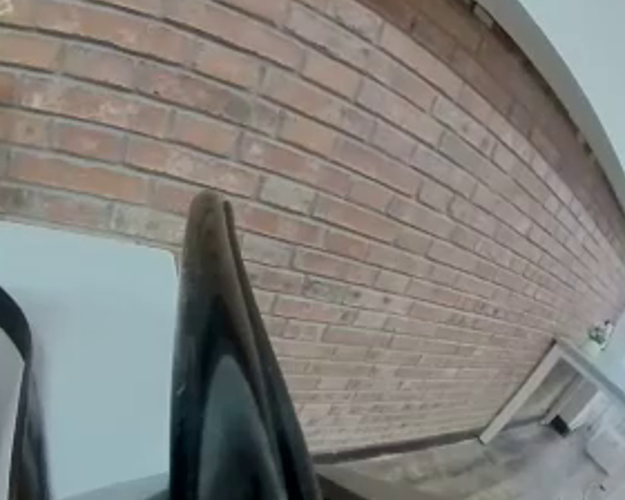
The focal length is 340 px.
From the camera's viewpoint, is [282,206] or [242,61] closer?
[242,61]

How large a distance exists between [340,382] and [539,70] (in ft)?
3.216

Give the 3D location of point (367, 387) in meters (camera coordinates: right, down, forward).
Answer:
(0.183, 0.432, 1.020)

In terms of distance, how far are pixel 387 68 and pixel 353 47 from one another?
0.080m

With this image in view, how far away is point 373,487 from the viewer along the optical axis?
82 millimetres

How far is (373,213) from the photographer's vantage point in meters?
0.743

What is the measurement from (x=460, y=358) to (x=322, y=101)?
1.047m

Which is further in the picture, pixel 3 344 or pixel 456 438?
pixel 456 438

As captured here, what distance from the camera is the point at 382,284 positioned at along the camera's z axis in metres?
0.847

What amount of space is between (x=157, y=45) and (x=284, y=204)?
34.6 cm

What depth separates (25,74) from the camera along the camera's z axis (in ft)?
1.204

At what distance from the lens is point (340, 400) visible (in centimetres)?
99.6

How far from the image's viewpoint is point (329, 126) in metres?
0.619

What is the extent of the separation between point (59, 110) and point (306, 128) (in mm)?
407

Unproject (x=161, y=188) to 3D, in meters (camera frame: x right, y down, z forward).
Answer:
(-0.248, -0.109, 0.530)

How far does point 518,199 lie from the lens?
95.3 cm

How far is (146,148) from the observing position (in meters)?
0.494

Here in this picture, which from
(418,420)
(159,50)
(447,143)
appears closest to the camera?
(159,50)

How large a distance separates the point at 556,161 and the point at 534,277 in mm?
443

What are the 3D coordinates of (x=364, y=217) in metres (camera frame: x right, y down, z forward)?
(0.113, -0.070, 0.737)

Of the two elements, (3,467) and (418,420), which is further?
(418,420)

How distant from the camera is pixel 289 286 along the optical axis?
0.725 metres

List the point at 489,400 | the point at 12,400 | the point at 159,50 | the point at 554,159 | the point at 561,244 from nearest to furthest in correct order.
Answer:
the point at 12,400 < the point at 159,50 < the point at 554,159 < the point at 561,244 < the point at 489,400
